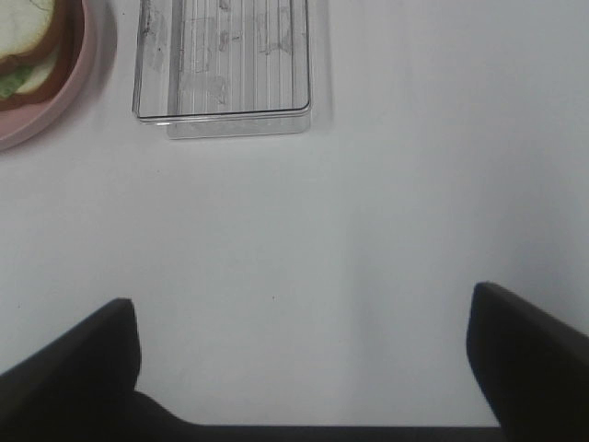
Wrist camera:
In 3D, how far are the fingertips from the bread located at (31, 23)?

Right now, the bread located at (31, 23) is 399 millimetres from the gripper tips.

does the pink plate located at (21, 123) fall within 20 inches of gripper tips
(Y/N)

Y.

